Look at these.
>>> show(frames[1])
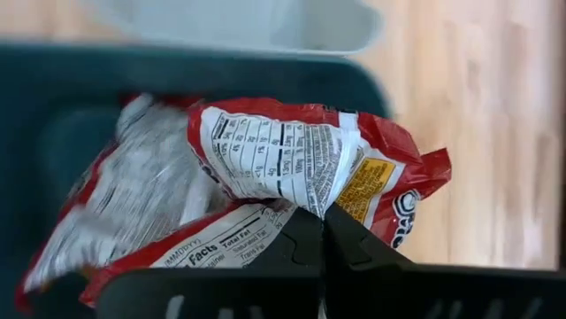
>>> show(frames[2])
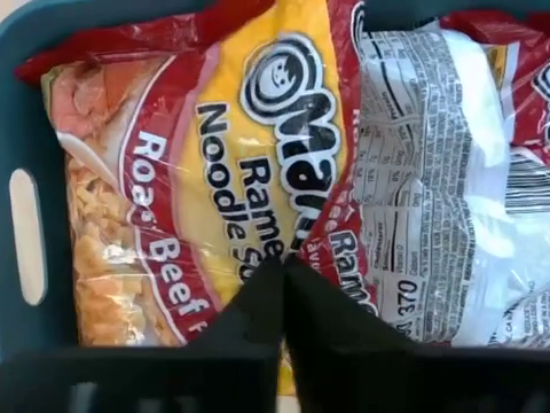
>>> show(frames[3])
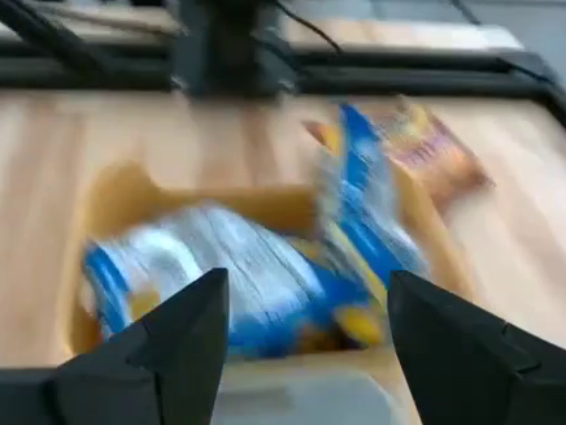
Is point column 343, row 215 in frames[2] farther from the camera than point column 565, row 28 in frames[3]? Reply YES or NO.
NO.
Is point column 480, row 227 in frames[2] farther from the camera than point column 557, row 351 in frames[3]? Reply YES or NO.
YES.
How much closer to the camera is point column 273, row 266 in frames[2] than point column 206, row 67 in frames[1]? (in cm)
5.1 centimeters.
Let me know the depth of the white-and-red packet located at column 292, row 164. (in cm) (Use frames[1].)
10.1 centimeters.
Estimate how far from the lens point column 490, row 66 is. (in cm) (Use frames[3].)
57.8 centimeters.
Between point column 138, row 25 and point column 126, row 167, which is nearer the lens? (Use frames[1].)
Point column 126, row 167.
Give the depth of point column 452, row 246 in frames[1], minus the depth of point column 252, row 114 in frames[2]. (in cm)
18.2 centimeters.
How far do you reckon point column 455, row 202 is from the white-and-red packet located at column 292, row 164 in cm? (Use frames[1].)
26.0 centimeters.
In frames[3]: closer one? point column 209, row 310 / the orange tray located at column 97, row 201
Point column 209, row 310.
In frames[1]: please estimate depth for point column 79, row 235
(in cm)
14.1 centimeters.
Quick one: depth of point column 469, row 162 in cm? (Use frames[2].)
11.9 centimeters.
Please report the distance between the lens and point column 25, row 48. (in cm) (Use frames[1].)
10.9 centimeters.
